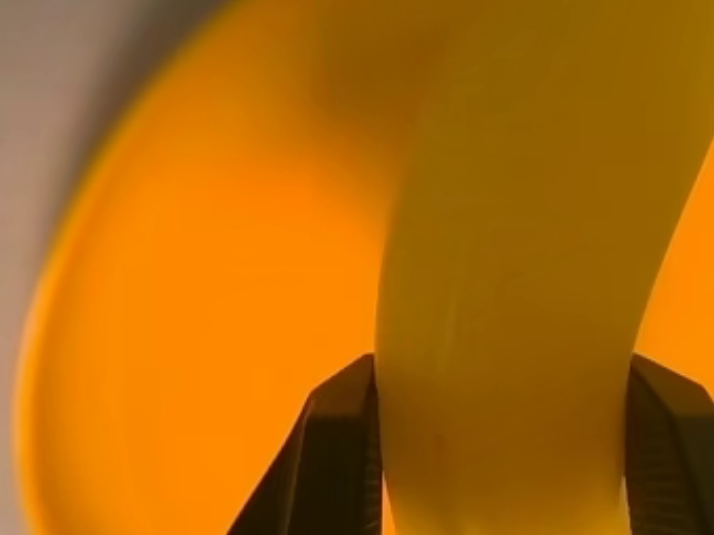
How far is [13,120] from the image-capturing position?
0.14 metres

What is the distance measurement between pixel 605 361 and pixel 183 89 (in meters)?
0.08

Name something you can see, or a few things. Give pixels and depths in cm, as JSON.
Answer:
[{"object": "yellow plate", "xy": [196, 357], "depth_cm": 15.8}, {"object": "yellow banana", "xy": [572, 250], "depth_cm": 10.3}]

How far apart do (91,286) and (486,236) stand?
75 mm

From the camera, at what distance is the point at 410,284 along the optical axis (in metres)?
0.11

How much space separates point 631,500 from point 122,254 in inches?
3.62

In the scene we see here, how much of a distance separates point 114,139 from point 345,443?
0.227ft

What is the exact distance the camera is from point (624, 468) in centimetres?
11.4

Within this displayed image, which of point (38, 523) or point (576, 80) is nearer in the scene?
point (576, 80)

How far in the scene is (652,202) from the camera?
0.10 m

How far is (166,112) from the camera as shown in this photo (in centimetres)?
14.0

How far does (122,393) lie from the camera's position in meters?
0.15

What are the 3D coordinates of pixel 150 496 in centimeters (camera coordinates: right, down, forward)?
(-4.1, 4.6, 16.6)

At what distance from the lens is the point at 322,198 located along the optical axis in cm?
15.3

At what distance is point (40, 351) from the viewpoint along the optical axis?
0.479ft

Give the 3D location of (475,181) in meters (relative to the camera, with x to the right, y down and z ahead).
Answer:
(0.015, -0.011, 0.103)

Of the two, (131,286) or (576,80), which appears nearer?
(576,80)
